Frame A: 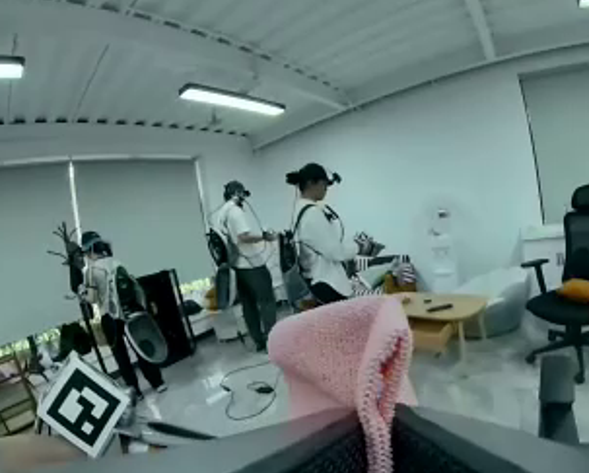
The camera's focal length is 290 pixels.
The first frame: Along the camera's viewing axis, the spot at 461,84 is 276 cm out.
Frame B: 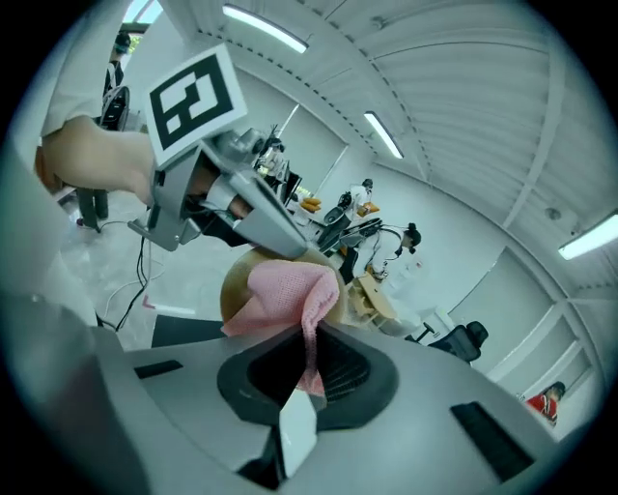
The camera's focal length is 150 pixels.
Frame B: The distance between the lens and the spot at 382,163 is 355 cm.
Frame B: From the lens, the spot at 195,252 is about 127 cm away.
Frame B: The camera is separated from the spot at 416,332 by 203 cm.
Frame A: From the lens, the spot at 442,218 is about 286 cm away.
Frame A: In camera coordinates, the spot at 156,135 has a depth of 387 cm.
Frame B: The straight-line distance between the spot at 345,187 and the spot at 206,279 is 424 cm.
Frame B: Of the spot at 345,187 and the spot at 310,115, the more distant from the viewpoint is the spot at 345,187.
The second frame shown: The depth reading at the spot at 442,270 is 221 cm.
